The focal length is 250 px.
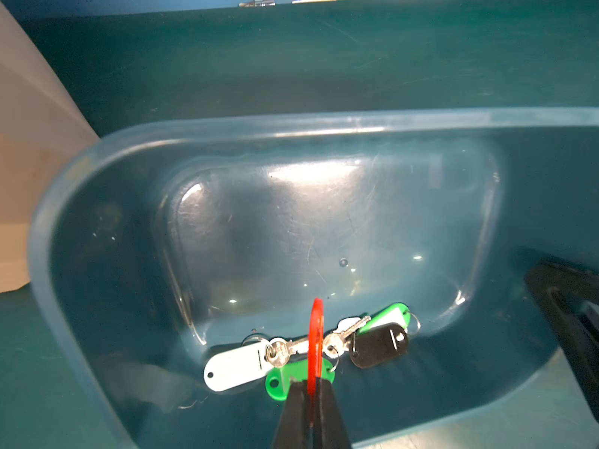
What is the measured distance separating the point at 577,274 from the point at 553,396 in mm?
139

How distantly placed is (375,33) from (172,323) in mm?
285

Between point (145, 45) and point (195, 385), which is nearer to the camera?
point (195, 385)

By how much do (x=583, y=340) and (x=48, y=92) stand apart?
1.008ft

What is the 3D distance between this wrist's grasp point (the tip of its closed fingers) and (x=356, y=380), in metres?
0.113

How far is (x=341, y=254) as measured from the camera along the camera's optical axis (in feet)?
0.609

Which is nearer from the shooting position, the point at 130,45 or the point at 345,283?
the point at 345,283

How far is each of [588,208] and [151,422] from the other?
0.839ft

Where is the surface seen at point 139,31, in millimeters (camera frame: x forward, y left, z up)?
(220, 131, 148)

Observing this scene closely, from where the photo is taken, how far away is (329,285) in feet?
0.629

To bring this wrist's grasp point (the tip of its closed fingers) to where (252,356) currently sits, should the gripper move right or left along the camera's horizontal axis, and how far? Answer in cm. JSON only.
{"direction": "left", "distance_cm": 3.8}

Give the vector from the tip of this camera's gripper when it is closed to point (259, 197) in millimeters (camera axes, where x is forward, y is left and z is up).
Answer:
(70, 30, 70)

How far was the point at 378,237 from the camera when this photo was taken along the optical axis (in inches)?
7.28

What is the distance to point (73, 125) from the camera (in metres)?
0.160

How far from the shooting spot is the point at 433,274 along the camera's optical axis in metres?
0.198

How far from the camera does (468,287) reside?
7.75 inches

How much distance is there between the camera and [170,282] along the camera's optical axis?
0.165 meters

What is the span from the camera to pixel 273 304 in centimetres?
18.9

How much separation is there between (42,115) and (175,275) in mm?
103

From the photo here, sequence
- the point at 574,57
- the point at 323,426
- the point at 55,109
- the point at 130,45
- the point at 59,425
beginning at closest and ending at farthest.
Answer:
the point at 323,426 → the point at 55,109 → the point at 59,425 → the point at 130,45 → the point at 574,57

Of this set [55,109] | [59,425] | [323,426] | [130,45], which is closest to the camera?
[323,426]

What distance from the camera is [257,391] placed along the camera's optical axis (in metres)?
0.178

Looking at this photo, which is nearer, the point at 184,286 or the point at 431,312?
the point at 184,286

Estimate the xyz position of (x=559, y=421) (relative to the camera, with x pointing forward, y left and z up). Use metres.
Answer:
(0.190, -0.215, -0.152)

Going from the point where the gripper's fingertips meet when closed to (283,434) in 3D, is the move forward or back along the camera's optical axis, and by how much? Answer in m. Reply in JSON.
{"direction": "back", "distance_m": 0.027}

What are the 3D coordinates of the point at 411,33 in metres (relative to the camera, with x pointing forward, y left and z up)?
(0.242, -0.107, 0.170)

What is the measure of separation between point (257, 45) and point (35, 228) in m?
0.215
